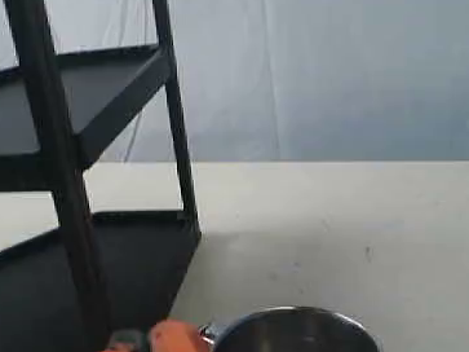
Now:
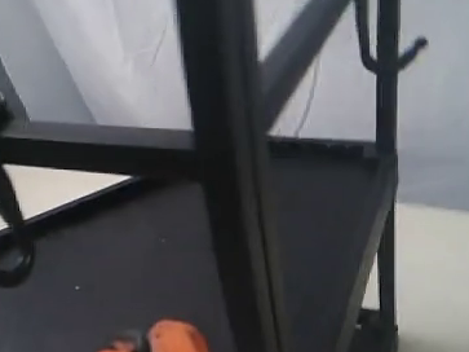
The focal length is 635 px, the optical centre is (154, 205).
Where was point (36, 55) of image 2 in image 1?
out of view
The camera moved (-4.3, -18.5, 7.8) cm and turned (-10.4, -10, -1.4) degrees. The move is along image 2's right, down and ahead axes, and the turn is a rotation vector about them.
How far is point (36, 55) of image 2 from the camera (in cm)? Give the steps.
In image 1: out of view, so can't triangulate
Depth ≈ 93.7 cm
